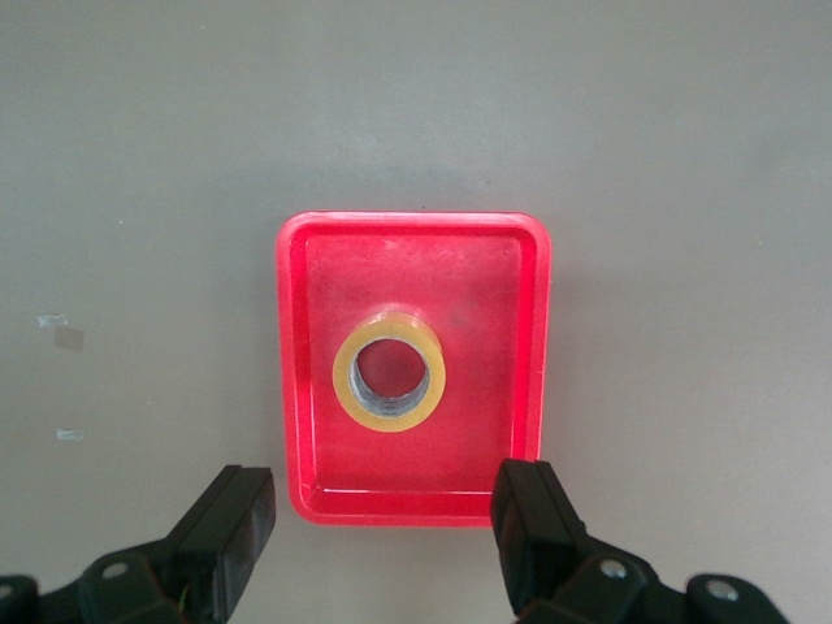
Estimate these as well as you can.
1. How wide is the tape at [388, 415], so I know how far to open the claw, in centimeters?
About 11.1 centimeters
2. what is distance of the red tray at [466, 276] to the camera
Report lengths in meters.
About 0.516 meters
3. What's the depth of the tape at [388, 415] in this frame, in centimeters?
About 50.2 centimeters
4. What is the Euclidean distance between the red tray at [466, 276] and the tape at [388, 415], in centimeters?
About 16.1 centimeters
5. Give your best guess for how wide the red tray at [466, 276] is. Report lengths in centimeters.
About 26.3 centimeters
